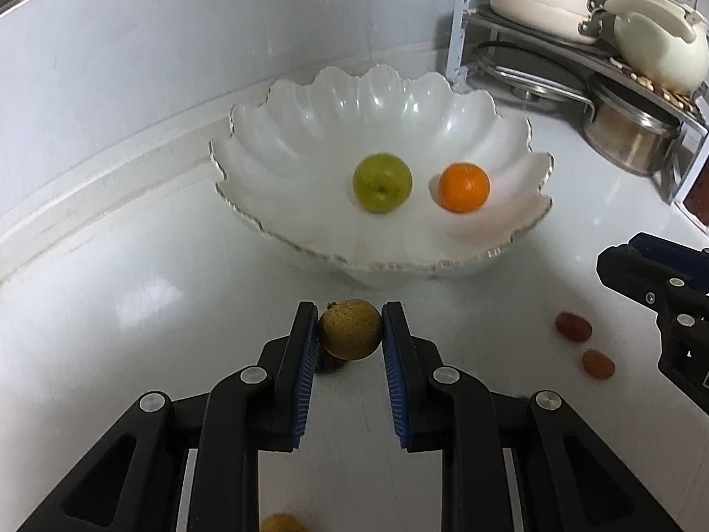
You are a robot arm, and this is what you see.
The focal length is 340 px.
- The small brown-yellow fruit @ column 350, row 330 remains still. In the picture, must the white scalloped bowl @ column 297, row 137 travel down or up to get to it?
- down
- If the orange @ column 463, row 187 were slid to the small brown-yellow fruit @ column 350, row 330, which way would it move in the image, down or up?
- down
- is the orange @ column 463, row 187 left or right of the white scalloped bowl @ column 297, row 137 in this picture?
- right
- I'm curious, is the green fruit @ column 382, row 183 narrower than 1 inch? (yes/no)
- no
- Which direction, right or left, would a robot push the orange @ column 463, row 187 to get it to the small brown-yellow fruit @ column 350, row 330?
- left
- Relative to the green fruit @ column 382, row 183, is the small brown-yellow fruit @ column 350, row 330 up or down in the image?
- down
- Answer farther or closer: relative to the camera, which way must the small brown-yellow fruit @ column 350, row 330 move to reach the green fruit @ column 382, row 183?
- farther
